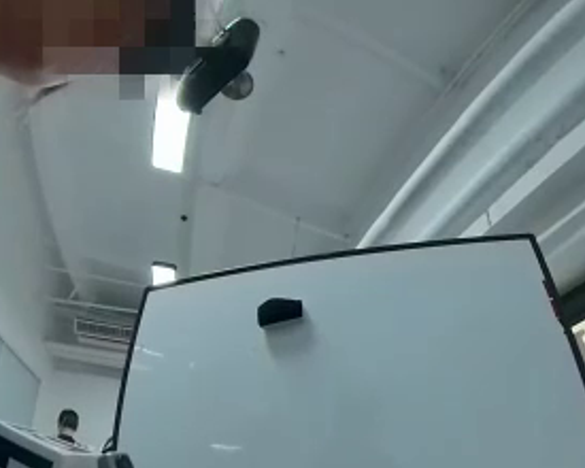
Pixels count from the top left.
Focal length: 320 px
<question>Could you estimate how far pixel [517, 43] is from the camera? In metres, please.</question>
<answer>Estimated at 1.520m.</answer>
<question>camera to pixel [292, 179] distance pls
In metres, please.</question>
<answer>2.880m, roughly.</answer>
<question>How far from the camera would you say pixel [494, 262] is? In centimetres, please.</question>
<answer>75.0cm, roughly.</answer>
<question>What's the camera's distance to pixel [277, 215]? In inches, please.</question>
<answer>Roughly 124.6in from the viewpoint.</answer>
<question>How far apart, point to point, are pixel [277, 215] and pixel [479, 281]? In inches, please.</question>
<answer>They're about 99.6in apart.</answer>
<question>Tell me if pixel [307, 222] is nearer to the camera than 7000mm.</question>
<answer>yes</answer>
